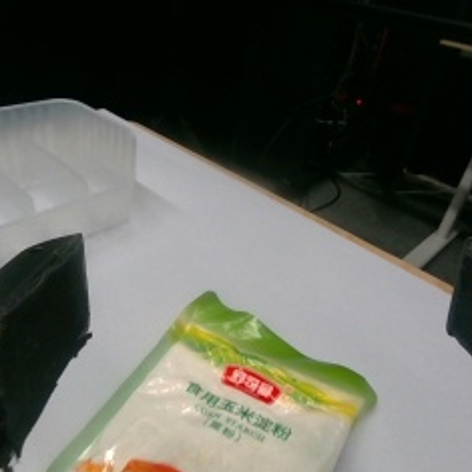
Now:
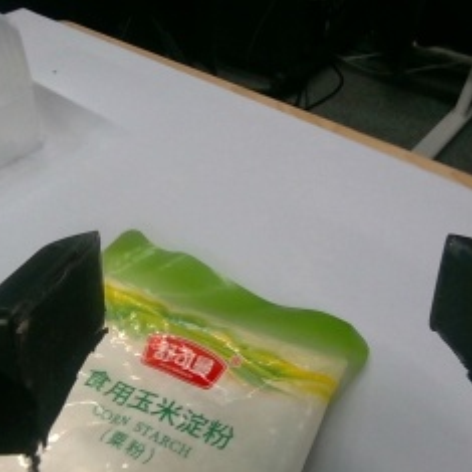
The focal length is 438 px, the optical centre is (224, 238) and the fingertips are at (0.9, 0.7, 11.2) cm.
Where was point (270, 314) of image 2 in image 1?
[308, 362]
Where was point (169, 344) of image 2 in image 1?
[241, 372]
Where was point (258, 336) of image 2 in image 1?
[302, 375]
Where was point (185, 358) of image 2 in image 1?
[252, 383]
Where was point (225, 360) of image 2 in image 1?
[281, 387]
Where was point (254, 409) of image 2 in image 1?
[304, 419]
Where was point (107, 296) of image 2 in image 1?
[195, 335]
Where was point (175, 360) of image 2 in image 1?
[245, 383]
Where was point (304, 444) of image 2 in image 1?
[339, 444]
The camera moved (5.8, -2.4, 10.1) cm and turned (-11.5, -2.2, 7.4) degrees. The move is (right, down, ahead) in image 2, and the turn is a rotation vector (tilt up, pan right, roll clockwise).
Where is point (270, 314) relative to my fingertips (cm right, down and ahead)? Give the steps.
Match in image 1: (308, 362)
Lens distortion: small
Corrected for the turn = (308, 362) rotated by (11.5, 2.2, -7.4) degrees = (332, 259)
Parallax in x = 332 - 270 = 62 px
Pixels from centre = 332 - 224 = 108 px
Depth = (focal length * move right - pixels from centre * move ahead) / parallax = (438 * 5.8 - 108 * 10.1) / 62 = (2540.4 - 1090.8) / 62 = 1449.6 / 62 = 23.4 cm
Right of the camera = (x - centre x) * depth / focal length = (270 - 224) * 23.4 / 438 = 2.5 cm
Down from the camera = (y - centre y) * depth / focal length = (314 - 238) * 23.4 / 438 = 4.1 cm
From the fingertips = (right, down, depth) - fingertips = (2.5, 4.1, 23.4) - (0.9, 0.7, 11.2) = (1.6, 3.4, 12.2) cm
Would the fingertips close on that exact spot? no
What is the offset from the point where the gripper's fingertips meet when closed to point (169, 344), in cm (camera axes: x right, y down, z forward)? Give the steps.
Match in image 1: (241, 372)
Lens distortion: small
Corrected for the turn = (241, 372) rotated by (11.5, 2.2, -7.4) degrees = (268, 277)
Parallax in x = 268 - 169 = 99 px
Pixels from centre = 268 - 224 = 44 px
Depth = (focal length * move right - pixels from centre * move ahead) / parallax = (438 * 5.8 - 44 * 10.1) / 99 = (2540.4 - 444.4) / 99 = 2096 / 99 = 21.2 cm
Right of the camera = (x - centre x) * depth / focal length = (169 - 224) * 21.2 / 438 = -2.7 cm
Down from the camera = (y - centre y) * depth / focal length = (344 - 238) * 21.2 / 438 = 5.1 cm
From the fingertips = (right, down, depth) - fingertips = (-2.7, 5.1, 21.2) - (0.9, 0.7, 11.2) = (-3.6, 4.4, 10.0) cm
Would the fingertips close on that exact spot? no
